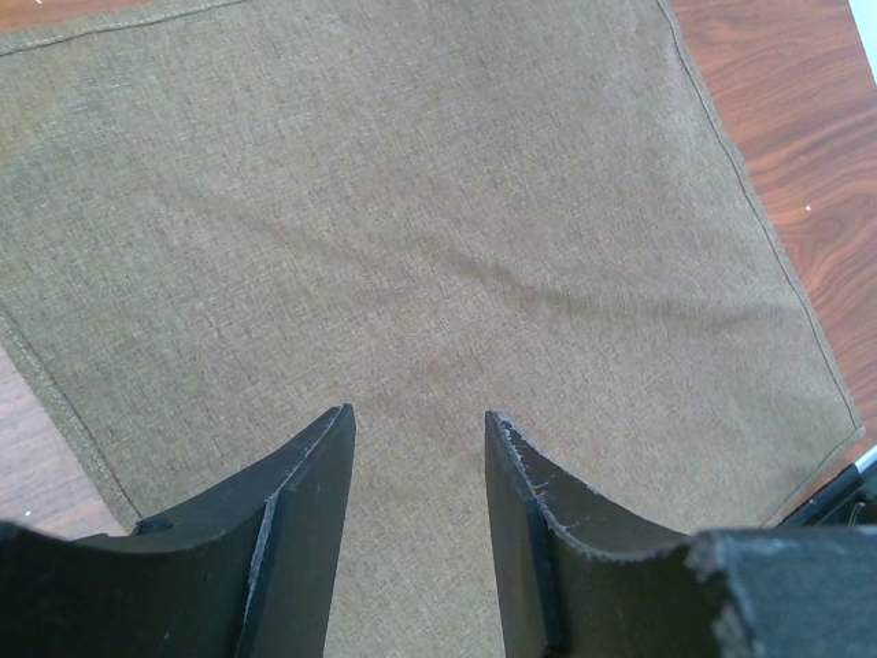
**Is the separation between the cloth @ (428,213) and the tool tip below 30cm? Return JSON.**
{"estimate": true}

